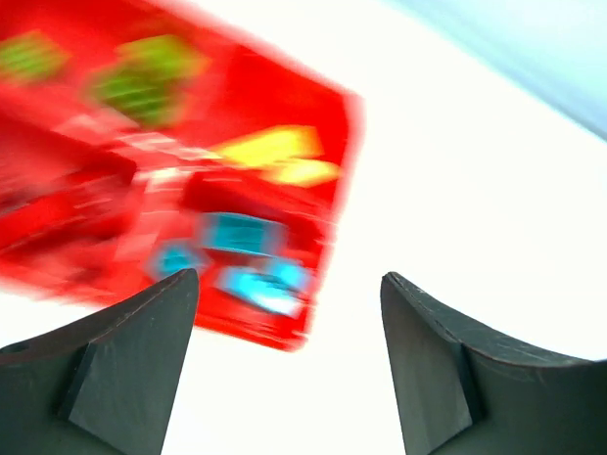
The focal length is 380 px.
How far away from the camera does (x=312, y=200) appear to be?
338mm

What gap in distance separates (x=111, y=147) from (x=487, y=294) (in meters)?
0.483

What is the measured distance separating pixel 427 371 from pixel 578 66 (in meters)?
0.673

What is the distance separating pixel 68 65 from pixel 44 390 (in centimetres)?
34.6

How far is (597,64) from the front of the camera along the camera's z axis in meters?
0.564

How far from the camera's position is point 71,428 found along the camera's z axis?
69 millimetres

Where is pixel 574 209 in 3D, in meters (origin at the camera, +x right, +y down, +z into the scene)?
(0.445, -0.029, 0.626)

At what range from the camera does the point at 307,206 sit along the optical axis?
334 millimetres

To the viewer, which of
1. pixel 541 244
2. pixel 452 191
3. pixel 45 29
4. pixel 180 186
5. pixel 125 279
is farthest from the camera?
pixel 541 244

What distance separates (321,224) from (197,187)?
0.114m

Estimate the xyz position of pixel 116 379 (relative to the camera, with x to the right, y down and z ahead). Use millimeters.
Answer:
(-42, 34, 85)

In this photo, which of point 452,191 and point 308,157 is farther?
point 452,191

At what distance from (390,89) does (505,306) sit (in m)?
0.337

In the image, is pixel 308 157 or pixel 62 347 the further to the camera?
pixel 308 157

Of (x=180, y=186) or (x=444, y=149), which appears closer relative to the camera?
(x=180, y=186)

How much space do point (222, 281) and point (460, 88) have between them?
1.436 feet

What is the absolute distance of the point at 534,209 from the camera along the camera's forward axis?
58.2cm

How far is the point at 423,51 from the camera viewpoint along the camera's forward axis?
0.526 metres

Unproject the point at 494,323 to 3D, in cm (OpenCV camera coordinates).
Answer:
(26.1, 13.1, 51.8)

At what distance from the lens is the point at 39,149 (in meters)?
0.279

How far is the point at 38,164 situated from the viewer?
0.924 ft

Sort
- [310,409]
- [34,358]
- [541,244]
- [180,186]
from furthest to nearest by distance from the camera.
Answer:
[541,244], [310,409], [180,186], [34,358]

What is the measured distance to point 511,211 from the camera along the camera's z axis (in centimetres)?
56.0
